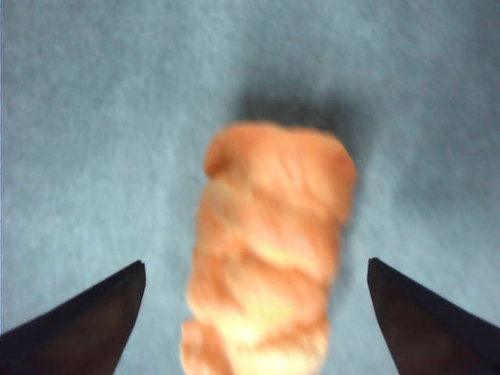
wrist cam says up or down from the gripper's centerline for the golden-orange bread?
up

